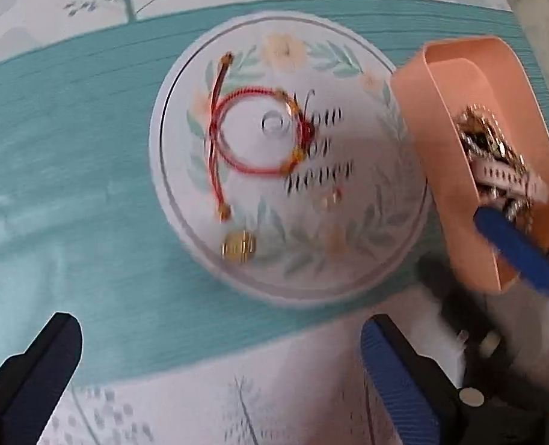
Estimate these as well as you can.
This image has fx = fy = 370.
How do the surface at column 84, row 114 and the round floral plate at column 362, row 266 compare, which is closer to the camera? surface at column 84, row 114
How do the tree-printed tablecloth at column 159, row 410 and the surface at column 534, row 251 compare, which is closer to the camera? surface at column 534, row 251
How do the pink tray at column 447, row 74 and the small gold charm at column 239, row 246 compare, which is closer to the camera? small gold charm
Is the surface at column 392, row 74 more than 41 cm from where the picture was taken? No.
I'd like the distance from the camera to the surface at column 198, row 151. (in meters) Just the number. 0.22
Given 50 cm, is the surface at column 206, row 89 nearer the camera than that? Yes.
